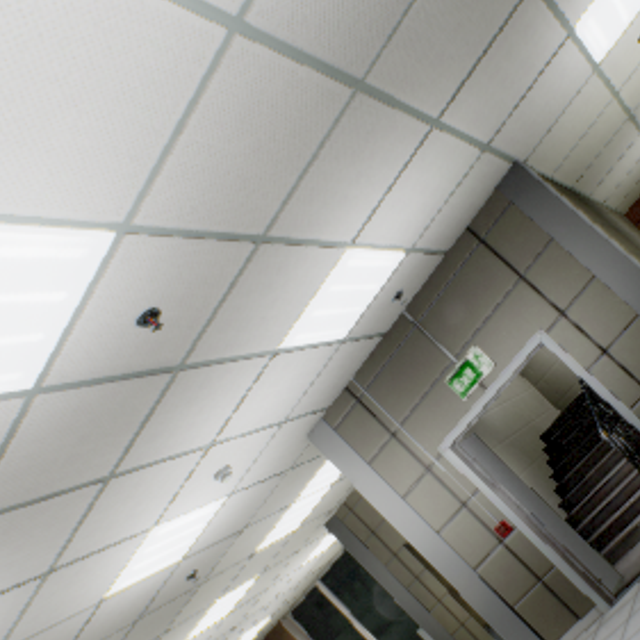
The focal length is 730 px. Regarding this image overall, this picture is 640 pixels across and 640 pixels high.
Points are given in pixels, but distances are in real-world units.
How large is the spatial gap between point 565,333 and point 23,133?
4646 millimetres

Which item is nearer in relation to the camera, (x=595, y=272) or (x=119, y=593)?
(x=595, y=272)

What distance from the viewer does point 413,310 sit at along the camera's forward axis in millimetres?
6919

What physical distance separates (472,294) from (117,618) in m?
4.70

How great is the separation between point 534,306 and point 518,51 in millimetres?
2240

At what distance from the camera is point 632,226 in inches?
419

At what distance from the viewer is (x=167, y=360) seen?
4.56 meters

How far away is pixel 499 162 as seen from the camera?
19.9 ft

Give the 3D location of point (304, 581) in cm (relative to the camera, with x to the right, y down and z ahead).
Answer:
(-26, 531, 1449)

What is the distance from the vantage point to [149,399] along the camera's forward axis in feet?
15.5

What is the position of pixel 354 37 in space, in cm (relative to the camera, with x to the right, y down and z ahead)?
(20, -132, 365)

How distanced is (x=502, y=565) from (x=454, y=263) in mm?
2904

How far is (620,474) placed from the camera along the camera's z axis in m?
8.37

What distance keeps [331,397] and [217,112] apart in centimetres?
429

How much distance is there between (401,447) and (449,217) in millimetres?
2327

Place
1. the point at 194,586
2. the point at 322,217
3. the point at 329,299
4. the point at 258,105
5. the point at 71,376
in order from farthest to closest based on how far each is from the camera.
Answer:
the point at 194,586 → the point at 329,299 → the point at 322,217 → the point at 71,376 → the point at 258,105

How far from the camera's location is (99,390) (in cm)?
427

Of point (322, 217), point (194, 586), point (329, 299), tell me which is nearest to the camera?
point (322, 217)

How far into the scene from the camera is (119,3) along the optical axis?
2.70 metres

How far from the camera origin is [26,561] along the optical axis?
202 inches

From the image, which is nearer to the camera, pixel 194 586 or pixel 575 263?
pixel 575 263

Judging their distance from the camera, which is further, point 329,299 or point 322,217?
point 329,299

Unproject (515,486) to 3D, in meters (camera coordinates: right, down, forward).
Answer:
(1.95, 1.66, 6.88)
